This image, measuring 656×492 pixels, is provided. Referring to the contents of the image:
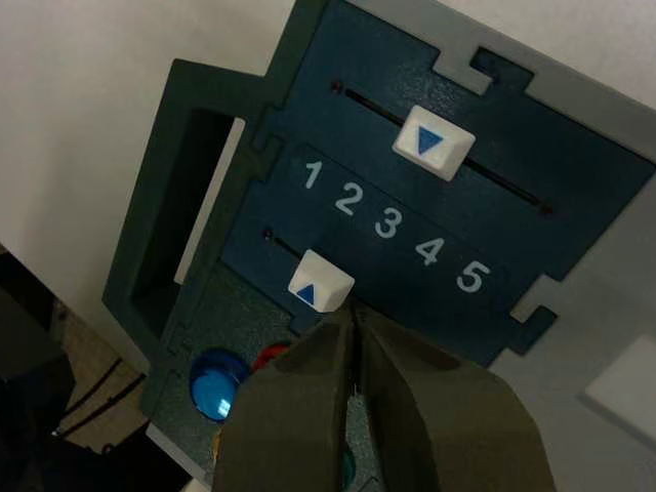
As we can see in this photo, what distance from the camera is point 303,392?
0.255 ft

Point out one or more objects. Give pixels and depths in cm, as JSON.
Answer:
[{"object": "top slider", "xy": [433, 141], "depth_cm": 11.1}]

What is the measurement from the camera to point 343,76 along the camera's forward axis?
0.13 metres

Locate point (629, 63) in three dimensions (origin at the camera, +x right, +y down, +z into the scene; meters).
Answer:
(0.119, -0.072, 0.171)

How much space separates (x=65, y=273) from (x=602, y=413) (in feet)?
1.19

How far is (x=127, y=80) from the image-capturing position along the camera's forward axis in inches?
10.69

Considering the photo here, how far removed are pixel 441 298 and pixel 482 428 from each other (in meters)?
0.07

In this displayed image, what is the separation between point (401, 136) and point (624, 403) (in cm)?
9.9

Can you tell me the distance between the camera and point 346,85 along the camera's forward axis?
132 mm

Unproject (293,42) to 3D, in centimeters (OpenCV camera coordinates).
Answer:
(-1.1, -6.4, 13.6)

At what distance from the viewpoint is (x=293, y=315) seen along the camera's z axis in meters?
0.16

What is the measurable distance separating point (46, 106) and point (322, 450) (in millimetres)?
337

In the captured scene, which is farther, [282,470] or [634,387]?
[634,387]

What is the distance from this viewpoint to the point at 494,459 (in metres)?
0.07

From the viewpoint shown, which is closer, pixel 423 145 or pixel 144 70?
pixel 423 145

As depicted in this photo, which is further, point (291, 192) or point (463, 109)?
point (291, 192)

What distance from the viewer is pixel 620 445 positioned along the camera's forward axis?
0.13 meters

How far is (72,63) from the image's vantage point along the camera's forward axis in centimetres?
28.7
